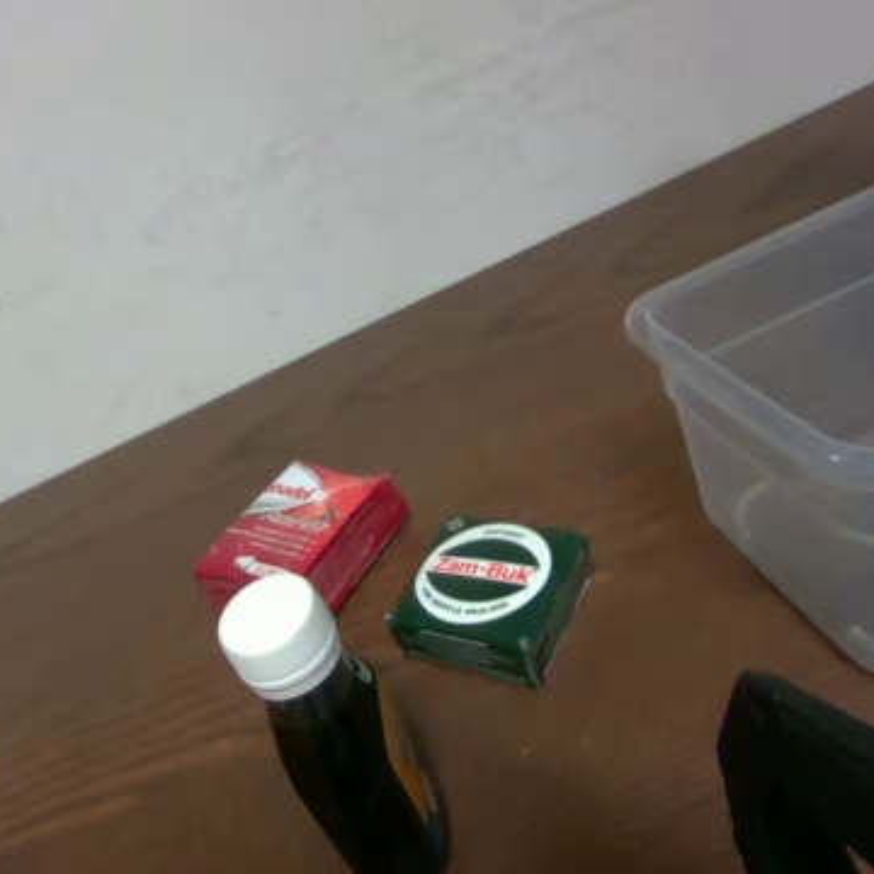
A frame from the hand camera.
Getting the TCP in line with the bottle takes 0.6 centimetres right and 10.1 centimetres down.
Ignoring sideways offset, the bottle is ahead of the fingertips along the gripper's axis by 8.9 centimetres.
